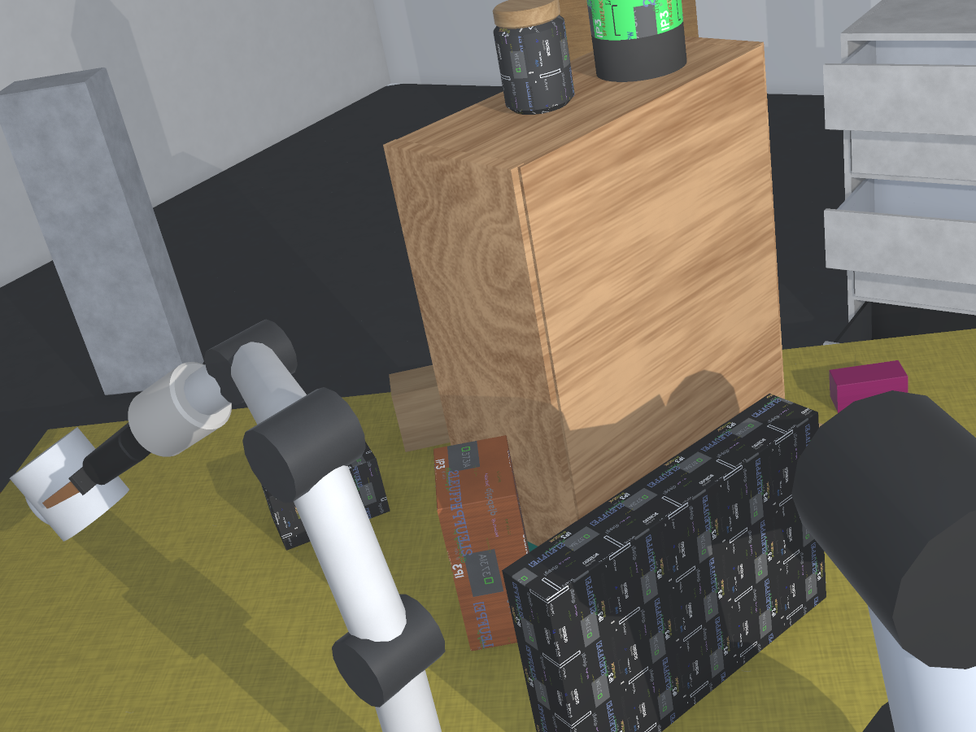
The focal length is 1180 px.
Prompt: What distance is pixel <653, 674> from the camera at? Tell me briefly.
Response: It's 927mm away.

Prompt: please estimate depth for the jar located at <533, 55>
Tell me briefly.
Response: 1041mm from the camera.

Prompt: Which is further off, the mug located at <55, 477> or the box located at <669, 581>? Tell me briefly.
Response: The mug, it's more distant.

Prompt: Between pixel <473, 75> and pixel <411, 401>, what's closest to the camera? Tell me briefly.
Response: That would be pixel <411, 401>.

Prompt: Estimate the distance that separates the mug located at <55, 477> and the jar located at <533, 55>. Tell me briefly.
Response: Around 607mm.

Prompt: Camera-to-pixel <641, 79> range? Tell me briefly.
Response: About 1107mm from the camera.

